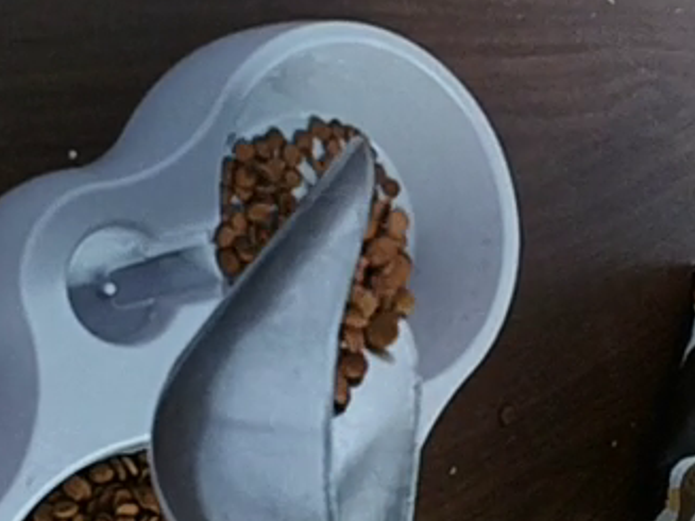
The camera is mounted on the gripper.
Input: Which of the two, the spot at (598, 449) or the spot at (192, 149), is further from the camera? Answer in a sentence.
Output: Of the spot at (598, 449) and the spot at (192, 149), the one with the larger depth is the spot at (598, 449).
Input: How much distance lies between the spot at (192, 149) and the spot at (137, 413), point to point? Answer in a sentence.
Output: distance from the spot at (192, 149) to the spot at (137, 413) is roughly 7.7 cm
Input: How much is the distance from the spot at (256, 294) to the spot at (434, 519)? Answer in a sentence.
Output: The spot at (256, 294) and the spot at (434, 519) are 23.4 cm apart.
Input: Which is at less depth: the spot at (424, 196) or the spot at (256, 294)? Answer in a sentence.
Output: For the spot at (424, 196) versus the spot at (256, 294), closer to the camera is the spot at (256, 294).
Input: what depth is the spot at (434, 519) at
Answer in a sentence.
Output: The spot at (434, 519) lies at roughly 30.6 cm from the camera.
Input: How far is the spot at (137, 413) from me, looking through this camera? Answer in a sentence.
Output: The spot at (137, 413) has a depth from the camera of 18.6 cm.
